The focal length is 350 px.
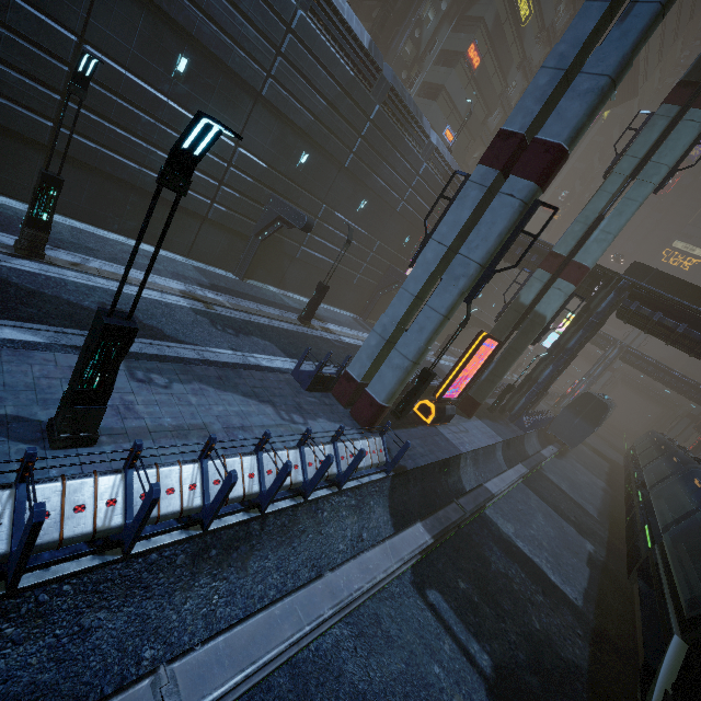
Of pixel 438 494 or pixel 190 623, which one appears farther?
pixel 438 494

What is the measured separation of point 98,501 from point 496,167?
12.2m

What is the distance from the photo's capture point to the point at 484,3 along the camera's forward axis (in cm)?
3147

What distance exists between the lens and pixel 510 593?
10.8 metres

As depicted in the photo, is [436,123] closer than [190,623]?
No

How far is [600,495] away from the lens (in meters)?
26.7

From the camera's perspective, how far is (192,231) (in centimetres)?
1744

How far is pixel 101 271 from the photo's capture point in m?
11.8

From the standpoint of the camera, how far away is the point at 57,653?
437 cm

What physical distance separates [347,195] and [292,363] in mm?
13153

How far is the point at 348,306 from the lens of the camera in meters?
28.3

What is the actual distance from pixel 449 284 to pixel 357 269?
15.9m

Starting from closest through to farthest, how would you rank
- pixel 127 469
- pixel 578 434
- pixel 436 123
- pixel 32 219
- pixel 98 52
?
pixel 127 469 → pixel 32 219 → pixel 98 52 → pixel 578 434 → pixel 436 123

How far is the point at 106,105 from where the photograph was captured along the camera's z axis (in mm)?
12820

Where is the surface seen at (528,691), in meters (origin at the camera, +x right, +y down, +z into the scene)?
(4.11, 7.87, 8.09)

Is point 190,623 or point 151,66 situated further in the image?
point 151,66

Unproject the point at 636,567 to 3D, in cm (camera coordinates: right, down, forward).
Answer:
(1113, 845, 1362)

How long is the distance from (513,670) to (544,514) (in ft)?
36.1

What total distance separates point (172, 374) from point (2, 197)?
10416mm

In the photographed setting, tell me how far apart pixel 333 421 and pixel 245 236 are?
12568mm

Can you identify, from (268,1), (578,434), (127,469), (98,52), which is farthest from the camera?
(578,434)

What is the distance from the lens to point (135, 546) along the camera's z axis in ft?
16.9

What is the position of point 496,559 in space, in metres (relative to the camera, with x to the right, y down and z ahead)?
(4.99, 7.12, 11.95)
